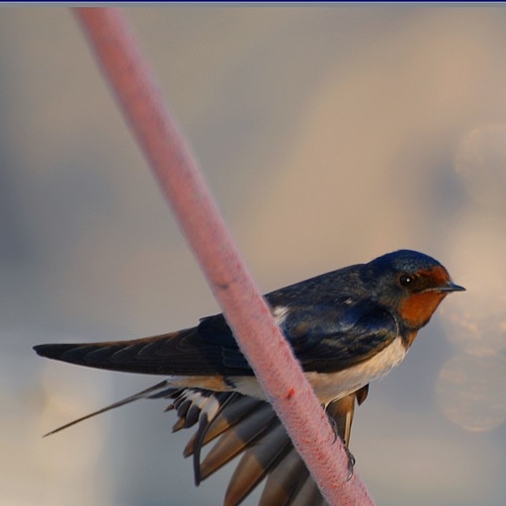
Work out how far the barn swallow at 238,407 is from the camera's viewpoint. In cm, please. Roughly is fine. -> 54
